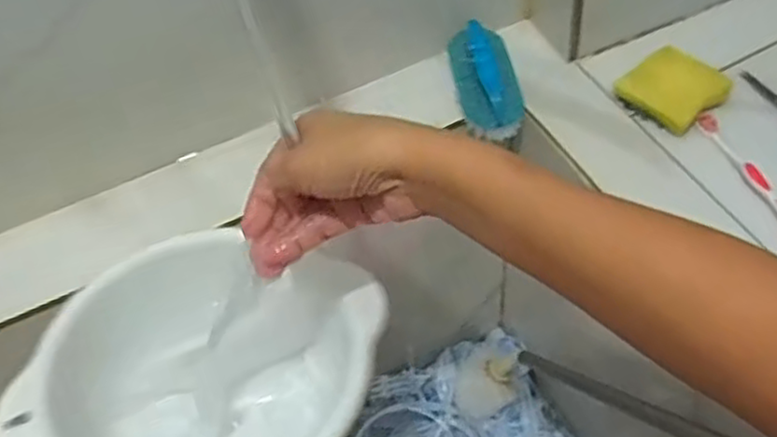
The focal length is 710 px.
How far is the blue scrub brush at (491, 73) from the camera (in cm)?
62.6
